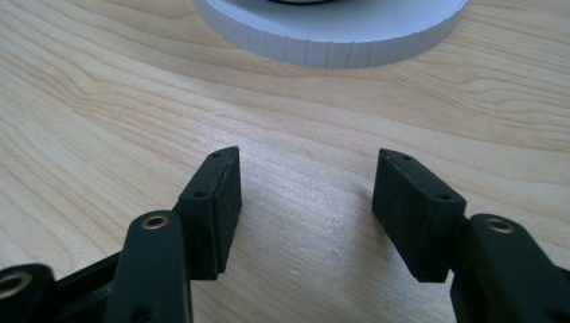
[request] What distance is there between the surface at x=432, y=159 and the surface at x=123, y=209?
[reply] 4.8 in.
[request] What distance is there between the surface at x=490, y=162 and the surface at x=34, y=214?
[reply] 6.9 in.
[request] What distance is there between the surface at x=387, y=175 and the surface at x=385, y=131?
[reply] 1.8 in.
[request] depth of the surface at x=490, y=162
[reply] 4.6 in.
[request] Which is the more faraway one, the surface at x=385, y=131 or the surface at x=387, y=175?
[reply] The surface at x=385, y=131.
